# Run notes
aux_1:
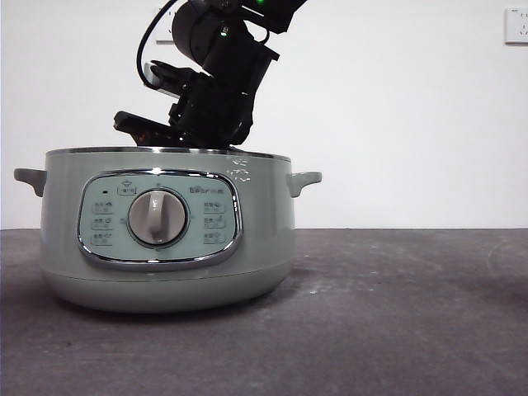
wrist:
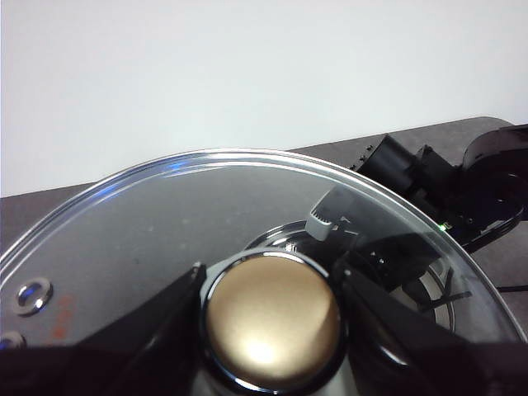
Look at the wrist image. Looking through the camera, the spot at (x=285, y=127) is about 0.907 m away.
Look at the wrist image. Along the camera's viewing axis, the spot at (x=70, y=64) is 0.691 m out.
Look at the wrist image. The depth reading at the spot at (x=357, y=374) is 0.105 m.
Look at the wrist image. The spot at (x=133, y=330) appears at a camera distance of 0.086 m.
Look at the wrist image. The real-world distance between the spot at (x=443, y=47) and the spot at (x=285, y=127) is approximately 0.426 m.
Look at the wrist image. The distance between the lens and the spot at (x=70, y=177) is 0.807 m.
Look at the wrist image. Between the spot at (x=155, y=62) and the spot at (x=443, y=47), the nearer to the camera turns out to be the spot at (x=155, y=62).
